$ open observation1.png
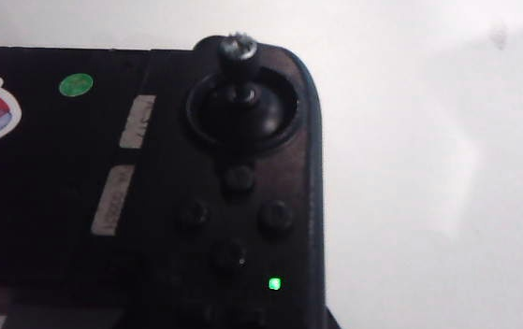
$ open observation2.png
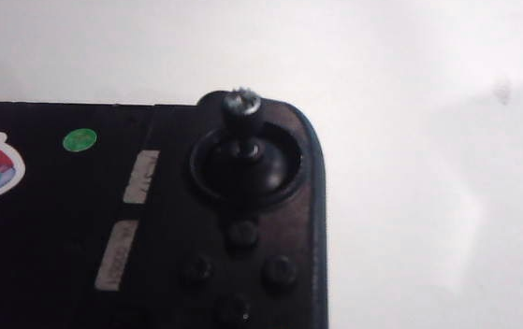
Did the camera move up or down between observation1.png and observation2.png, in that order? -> Up
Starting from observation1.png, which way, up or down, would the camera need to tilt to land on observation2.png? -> Up
